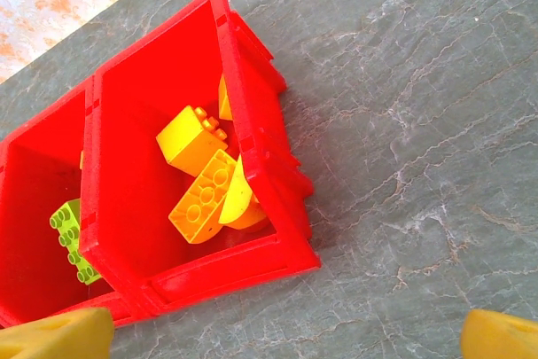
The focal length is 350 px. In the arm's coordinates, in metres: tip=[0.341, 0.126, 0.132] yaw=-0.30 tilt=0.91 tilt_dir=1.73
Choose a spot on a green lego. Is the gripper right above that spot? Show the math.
Green lego: pixel (64, 220)
Spot straight below the gripper: (393, 321)
Error right in the image ≈ -0.221 m
Error up in the image ≈ 0.070 m
Image right, in the arm's axes = (cos(yaw), sin(yaw)) = (cos(-0.30), sin(-0.30)) = (0.955, -0.296)
Image up, in the arm's axes = (-sin(yaw), cos(yaw)) = (0.296, 0.955)
Move = error right × image right + error up × image up = -0.221 × (0.955, -0.296) + 0.070 × (0.296, 0.955) = (-0.190, 0.132) m
New position = tip + move = (0.341, 0.126) + (-0.190, 0.132) = (0.151, 0.258) m
Length of the move = √((-0.190)² + 0.132²) = 0.231 m
Lined up (within 0.02 m)? 0.231 ≥ 0.02, so no
